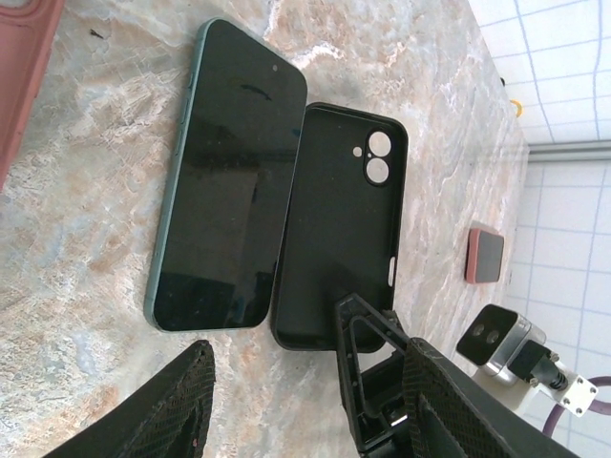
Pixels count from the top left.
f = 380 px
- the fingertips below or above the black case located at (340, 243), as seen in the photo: below
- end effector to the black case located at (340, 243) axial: 14 cm
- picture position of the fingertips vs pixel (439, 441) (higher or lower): higher
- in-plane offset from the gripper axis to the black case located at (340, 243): 2 cm right; 4 cm down
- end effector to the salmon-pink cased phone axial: 7 cm
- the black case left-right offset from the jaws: 2 cm right
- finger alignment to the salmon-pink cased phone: 9 cm left; 8 cm up
